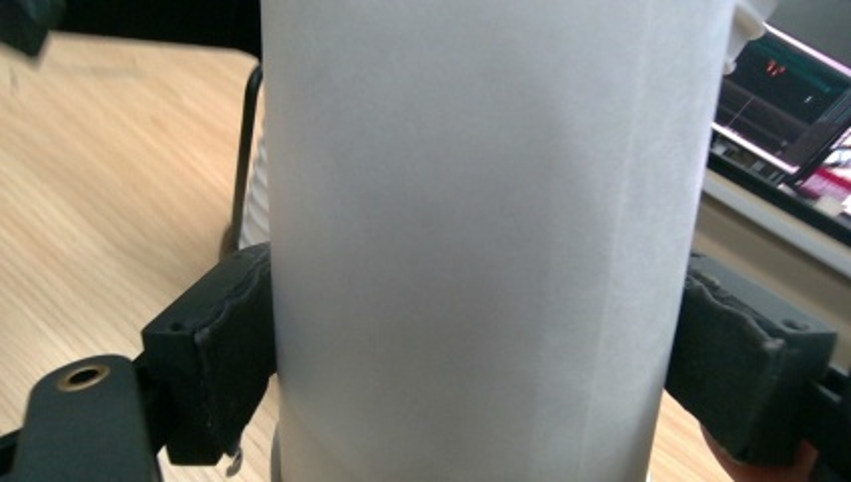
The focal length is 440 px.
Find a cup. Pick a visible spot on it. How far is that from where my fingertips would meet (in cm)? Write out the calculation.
Where the fingertips would meet: at (458, 266), depth ≈ 11.2 cm
Cup: at (482, 242), depth ≈ 5.3 cm
Ahead = object depth - fingertip depth = 5.3 - 11.2 = -5.9 cm
Right of the fingertips ≈ -0.2 cm
Down from the fingertips ≈ -0.6 cm
Total distance = sqrt(ahead^2 + right^2 + down^2) = sqrt((-5.9)^2 + (-0.2)^2 + (-0.6)^2) = 5.9 cm
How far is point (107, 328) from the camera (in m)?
0.22
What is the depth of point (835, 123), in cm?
149.9
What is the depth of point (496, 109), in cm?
4.9
